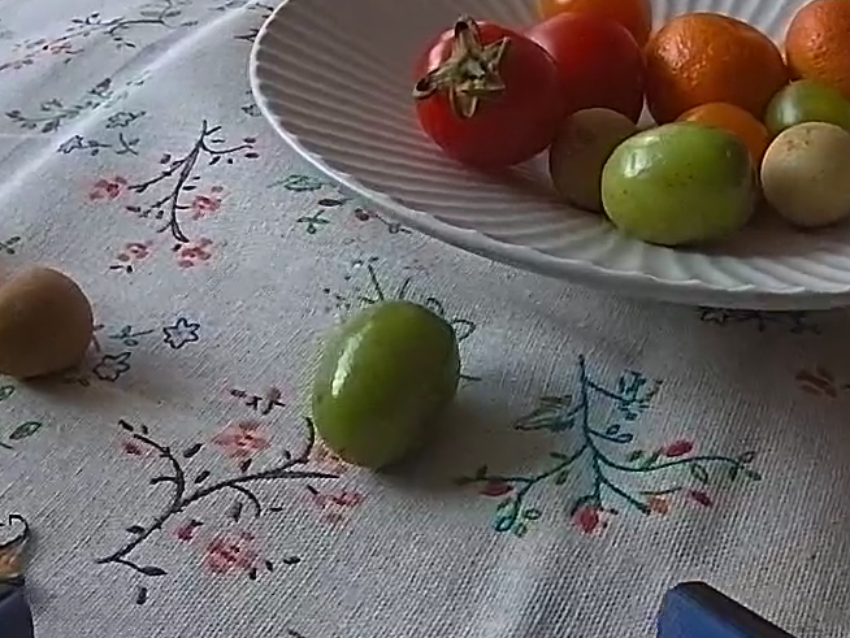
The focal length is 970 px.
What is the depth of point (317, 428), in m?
0.185
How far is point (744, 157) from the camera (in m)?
0.184
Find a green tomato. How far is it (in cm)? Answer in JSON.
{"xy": [803, 103], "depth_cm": 21.3}
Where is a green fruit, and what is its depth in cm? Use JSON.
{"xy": [385, 383], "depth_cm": 17.7}
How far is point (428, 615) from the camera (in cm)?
16.0
